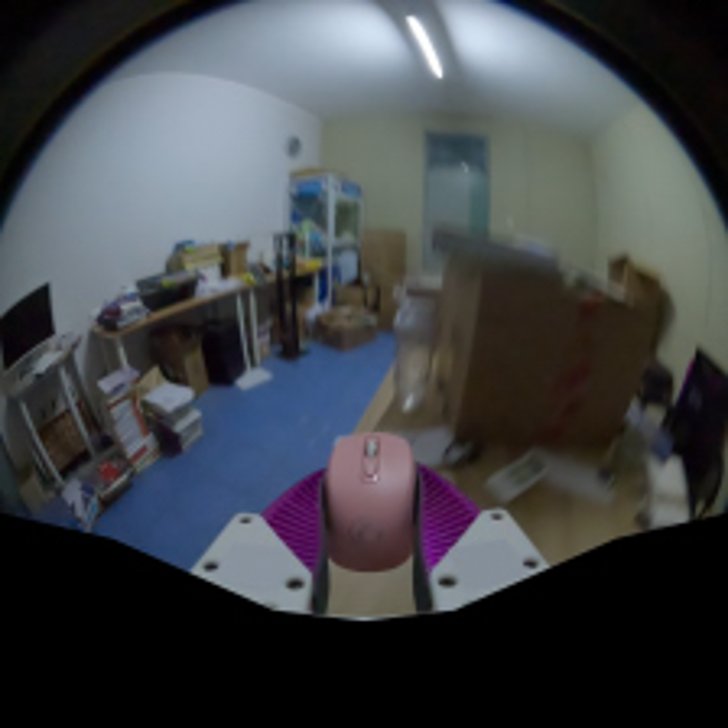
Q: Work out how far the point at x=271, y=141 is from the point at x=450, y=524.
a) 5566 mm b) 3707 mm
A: b)
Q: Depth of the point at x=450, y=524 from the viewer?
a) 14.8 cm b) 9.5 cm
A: b)
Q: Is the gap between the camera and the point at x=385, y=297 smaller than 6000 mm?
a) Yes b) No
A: a)
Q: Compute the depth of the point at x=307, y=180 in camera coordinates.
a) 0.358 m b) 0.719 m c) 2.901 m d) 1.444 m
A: c)
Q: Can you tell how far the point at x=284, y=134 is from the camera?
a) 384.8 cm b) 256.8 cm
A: b)
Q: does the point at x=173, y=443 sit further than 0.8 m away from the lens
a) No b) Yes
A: b)
